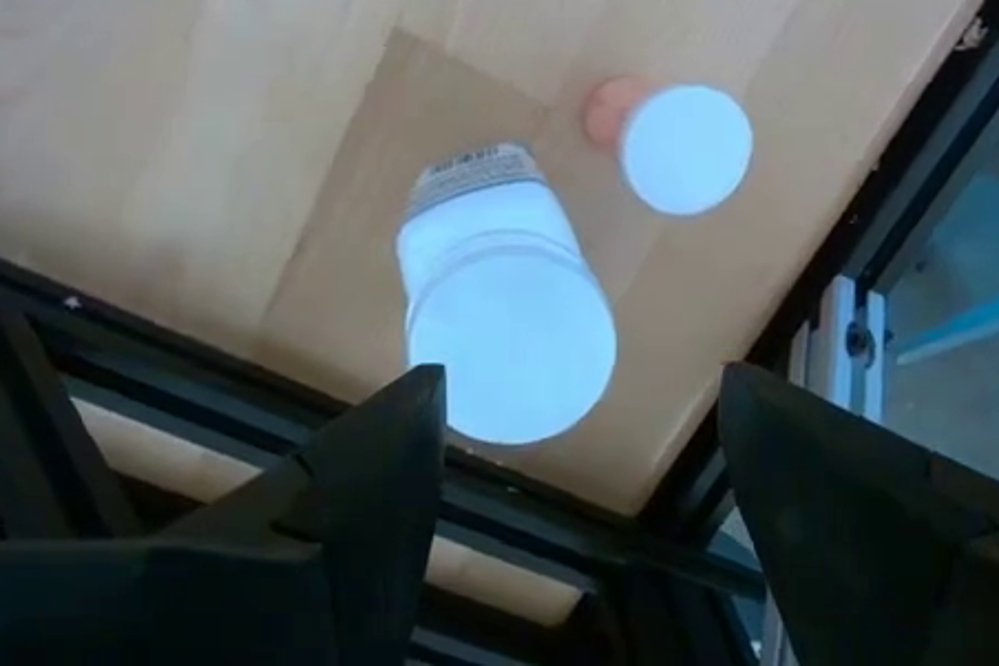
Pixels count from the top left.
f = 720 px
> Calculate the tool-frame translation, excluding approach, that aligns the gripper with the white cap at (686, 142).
Move 2.4 centimeters right and 3.1 centimeters up.
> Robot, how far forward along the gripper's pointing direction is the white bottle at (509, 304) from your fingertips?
The white bottle at (509, 304) is 2.2 centimeters ahead.
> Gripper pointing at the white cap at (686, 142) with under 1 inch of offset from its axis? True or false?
False.
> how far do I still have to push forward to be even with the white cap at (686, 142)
The white cap at (686, 142) is 4.6 centimeters ahead.
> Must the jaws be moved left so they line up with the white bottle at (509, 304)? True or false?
True.
